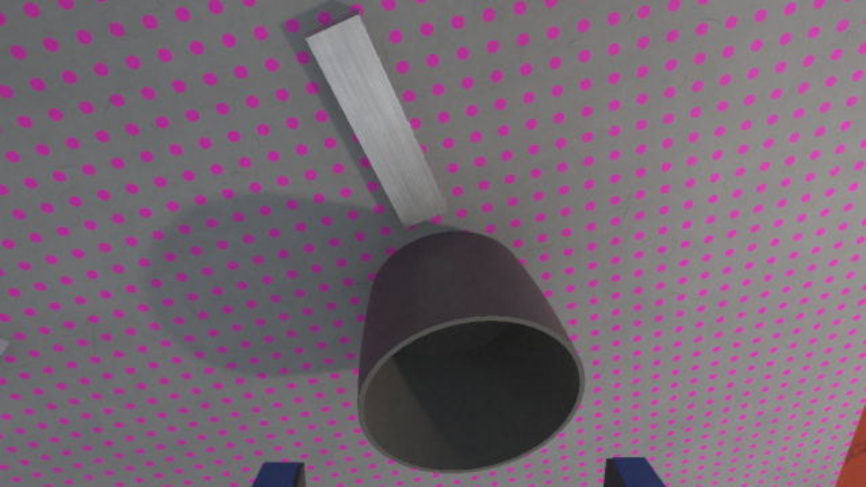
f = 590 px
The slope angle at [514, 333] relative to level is 80 deg.
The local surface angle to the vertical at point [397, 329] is 3 deg.
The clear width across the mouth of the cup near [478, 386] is 9 centimeters.
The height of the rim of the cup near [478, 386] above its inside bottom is 7 centimeters.
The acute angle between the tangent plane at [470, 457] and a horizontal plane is 88 deg.
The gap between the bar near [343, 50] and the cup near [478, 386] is 1 centimeter.
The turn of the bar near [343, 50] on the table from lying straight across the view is 68 deg.
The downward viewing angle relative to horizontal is 55 deg.
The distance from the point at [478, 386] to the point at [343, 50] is 18 centimeters.
